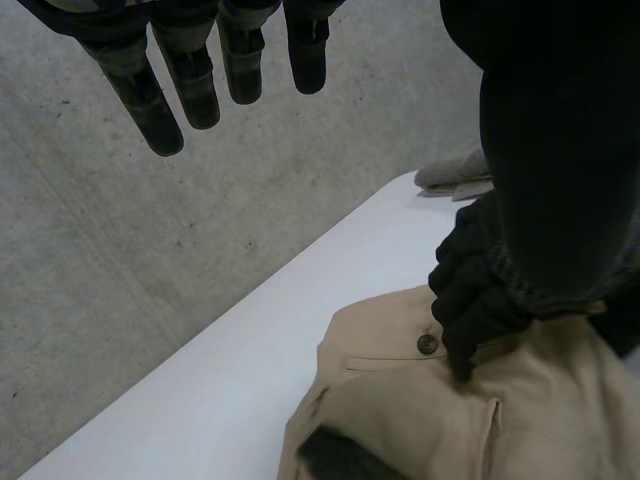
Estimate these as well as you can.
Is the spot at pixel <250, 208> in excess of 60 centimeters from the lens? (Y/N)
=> Y
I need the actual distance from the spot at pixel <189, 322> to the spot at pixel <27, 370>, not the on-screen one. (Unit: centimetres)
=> 23.6 centimeters
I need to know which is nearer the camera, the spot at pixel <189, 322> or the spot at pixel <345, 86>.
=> the spot at pixel <189, 322>
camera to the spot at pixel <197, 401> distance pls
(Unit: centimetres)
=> 48.8 centimeters
